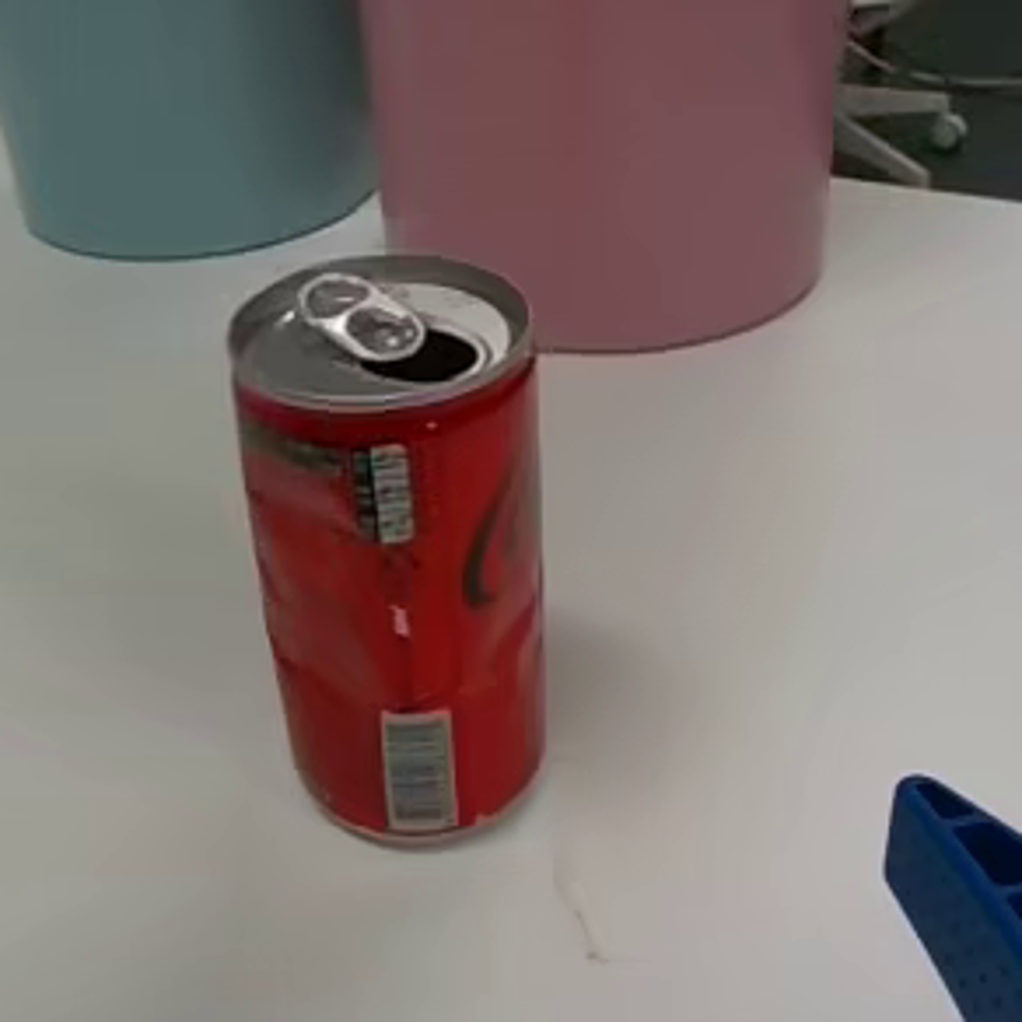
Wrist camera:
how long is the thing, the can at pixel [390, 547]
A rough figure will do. Approx. 11 centimeters.
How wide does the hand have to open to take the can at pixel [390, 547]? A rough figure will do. Approx. 5 centimeters.
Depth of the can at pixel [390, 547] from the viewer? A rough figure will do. Approx. 23 centimeters.
